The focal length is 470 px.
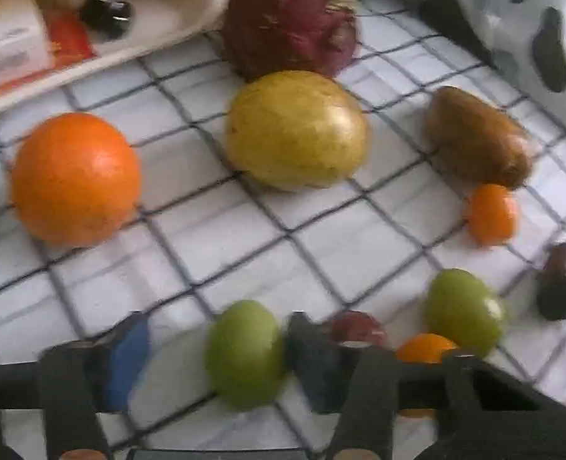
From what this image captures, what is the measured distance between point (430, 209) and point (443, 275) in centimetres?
5.1

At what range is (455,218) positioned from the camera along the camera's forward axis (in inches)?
8.53

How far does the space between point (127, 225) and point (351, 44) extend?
13.9 cm

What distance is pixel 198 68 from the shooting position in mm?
249

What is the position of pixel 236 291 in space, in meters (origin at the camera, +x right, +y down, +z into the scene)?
(-0.018, 0.024, 0.178)

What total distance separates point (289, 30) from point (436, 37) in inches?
6.53

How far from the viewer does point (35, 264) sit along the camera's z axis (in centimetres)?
16.9

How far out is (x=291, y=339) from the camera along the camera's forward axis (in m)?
0.142

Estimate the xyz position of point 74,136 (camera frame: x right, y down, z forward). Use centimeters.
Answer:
(-7.3, -3.3, 14.9)

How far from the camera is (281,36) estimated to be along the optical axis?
20.5 centimetres

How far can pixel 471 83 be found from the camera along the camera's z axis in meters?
0.286

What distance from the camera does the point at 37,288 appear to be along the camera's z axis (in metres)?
0.163

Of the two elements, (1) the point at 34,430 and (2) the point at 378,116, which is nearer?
(1) the point at 34,430

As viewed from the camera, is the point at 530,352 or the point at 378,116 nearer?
the point at 530,352

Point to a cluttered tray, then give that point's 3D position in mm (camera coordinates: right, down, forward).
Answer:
[160, 19], at (-75, -135, 268)

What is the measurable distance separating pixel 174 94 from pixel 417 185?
134 mm

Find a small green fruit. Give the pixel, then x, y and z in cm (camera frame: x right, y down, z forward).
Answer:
[246, 353], at (-1.1, 3.8, 13.9)

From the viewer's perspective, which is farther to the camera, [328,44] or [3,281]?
[328,44]

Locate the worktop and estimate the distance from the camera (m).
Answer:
[235, 231], 0.194 m

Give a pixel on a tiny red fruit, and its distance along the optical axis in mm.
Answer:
(358,325), 162 mm

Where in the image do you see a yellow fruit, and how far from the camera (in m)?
[296,130], 0.173 m

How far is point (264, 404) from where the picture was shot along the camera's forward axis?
5.61 inches

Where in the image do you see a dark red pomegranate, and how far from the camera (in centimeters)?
(291,15), 20.1 centimeters
